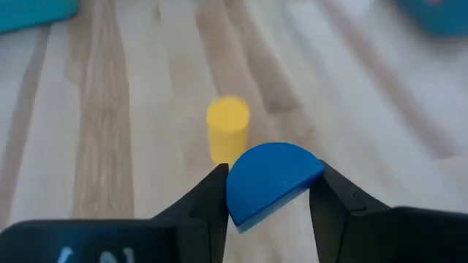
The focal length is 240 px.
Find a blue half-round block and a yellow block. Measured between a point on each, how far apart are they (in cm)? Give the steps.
Blue half-round block: pixel (275, 171), depth ≈ 8.6 cm
Yellow block: pixel (228, 113), depth ≈ 16.2 cm
Difference in the image plane ≈ 3.4 cm
Depth difference = 16.2 - 8.6 = 7.6 cm
Total distance = sqrt(difference in the image plane^2 + depth difference^2) = sqrt(3.4^2 + 7.6^2) = 8.3 cm
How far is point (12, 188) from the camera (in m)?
0.189
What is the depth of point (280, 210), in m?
0.188
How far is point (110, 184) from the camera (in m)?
0.194
